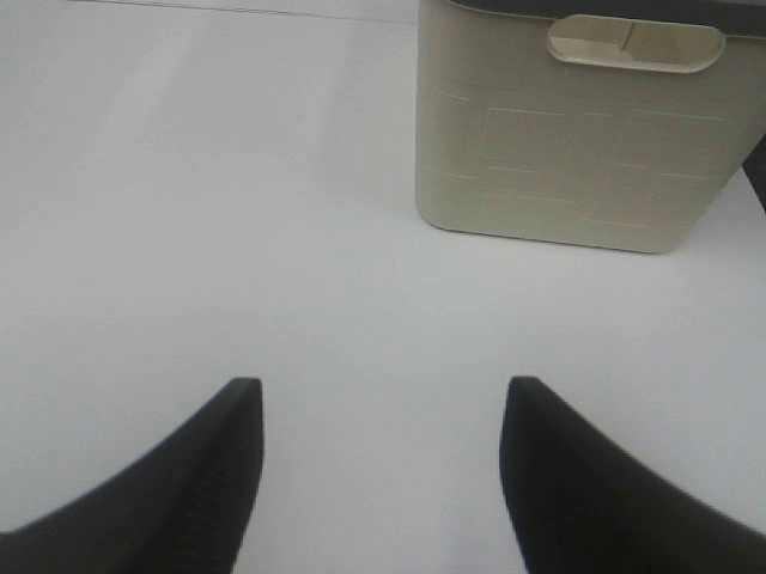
Give the vertical distance between the gripper's pointing direction and the beige basket located at (561,133) in the hand-mounted camera view. Answer in centimetres. 1.6 cm up.
If we only count the gripper's forward direction, how far is the beige basket located at (561,133) from the fingertips in centimetres? 28.0 cm.
Could you tell me how far to the left or right the beige basket located at (561,133) is from the fingers in centimetres? 11.8 cm to the right.
